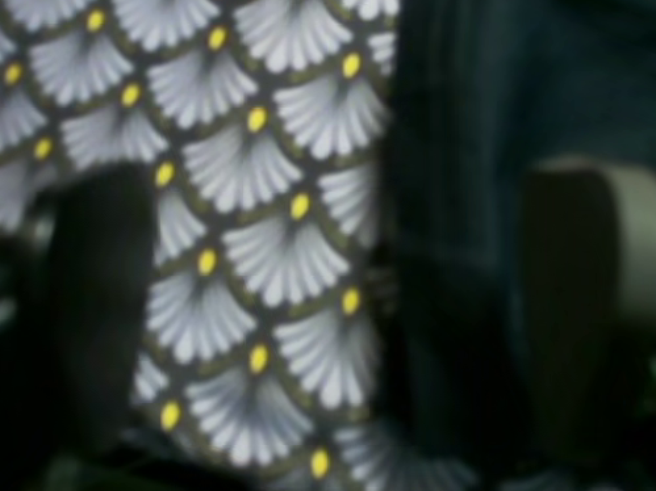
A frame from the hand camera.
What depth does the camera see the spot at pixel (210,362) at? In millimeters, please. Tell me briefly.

Looks like 179 mm.

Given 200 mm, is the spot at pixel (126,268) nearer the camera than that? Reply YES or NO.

YES

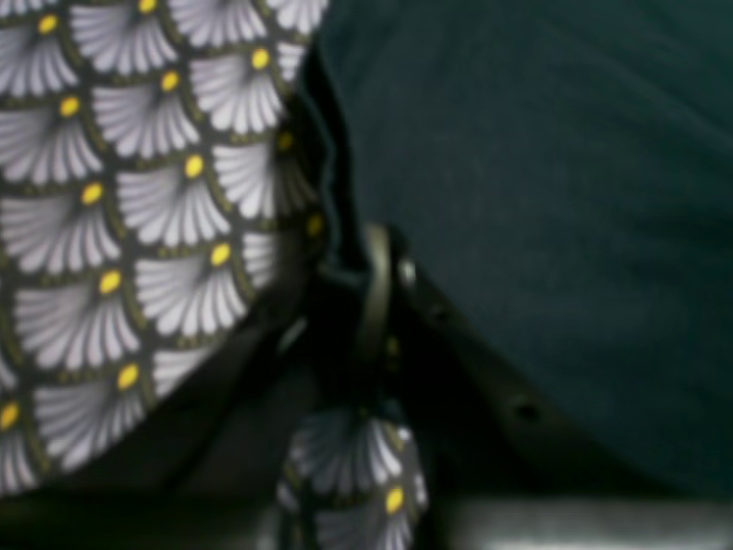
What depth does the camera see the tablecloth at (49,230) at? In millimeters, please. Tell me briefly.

Looks like 104 mm.

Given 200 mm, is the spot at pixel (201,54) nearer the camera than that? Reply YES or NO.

YES

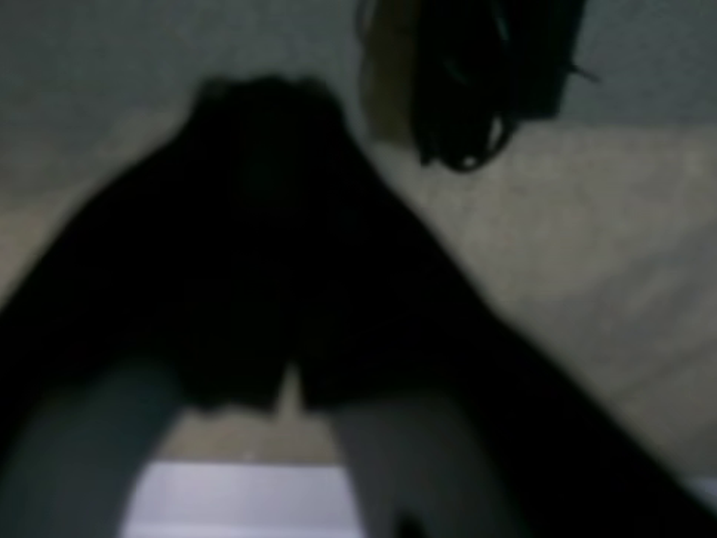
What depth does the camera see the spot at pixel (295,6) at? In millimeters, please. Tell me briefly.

Looks like 689 mm.

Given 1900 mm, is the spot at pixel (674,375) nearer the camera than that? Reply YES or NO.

YES

